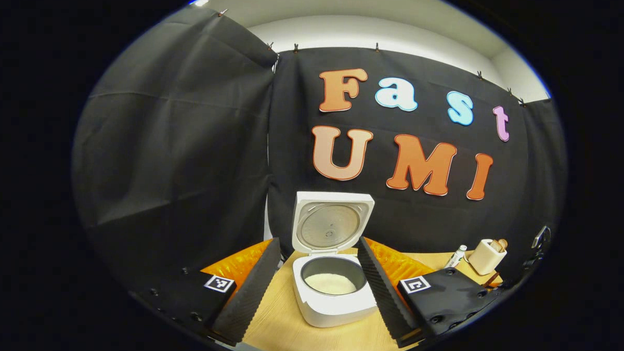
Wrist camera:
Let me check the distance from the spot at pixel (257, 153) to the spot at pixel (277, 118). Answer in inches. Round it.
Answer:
About 10 inches
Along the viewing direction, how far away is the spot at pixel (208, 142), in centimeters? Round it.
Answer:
About 56 centimeters
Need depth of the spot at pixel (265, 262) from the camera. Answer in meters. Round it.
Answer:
About 0.11 meters
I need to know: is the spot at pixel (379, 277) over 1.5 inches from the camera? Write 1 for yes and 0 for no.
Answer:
1
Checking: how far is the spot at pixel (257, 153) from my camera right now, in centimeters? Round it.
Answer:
About 89 centimeters
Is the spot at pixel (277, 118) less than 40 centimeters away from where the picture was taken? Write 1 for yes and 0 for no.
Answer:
0
